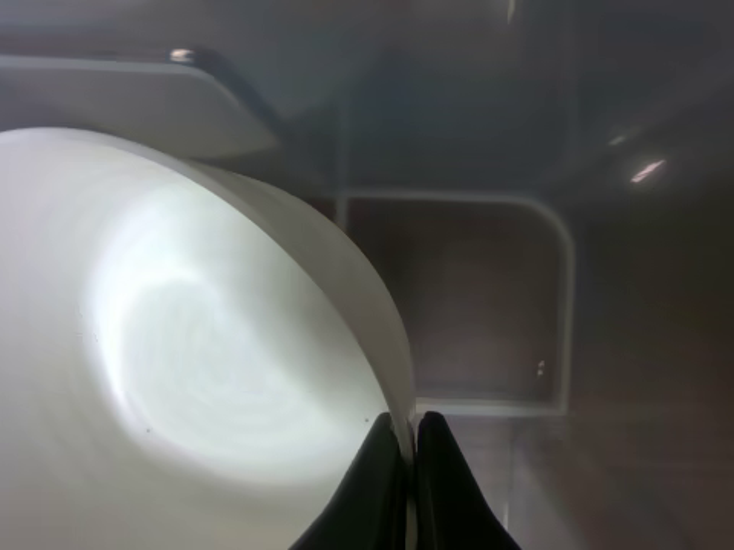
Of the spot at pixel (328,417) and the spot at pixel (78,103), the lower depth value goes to the spot at pixel (328,417).
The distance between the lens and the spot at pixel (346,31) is 161 millimetres.
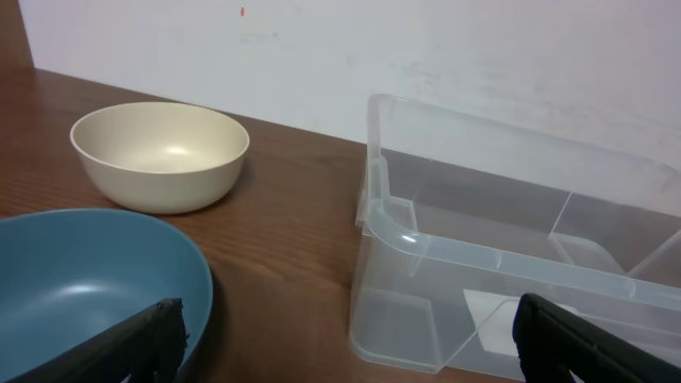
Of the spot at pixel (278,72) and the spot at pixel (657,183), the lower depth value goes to the spot at pixel (657,183).
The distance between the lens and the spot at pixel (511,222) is 465 millimetres.
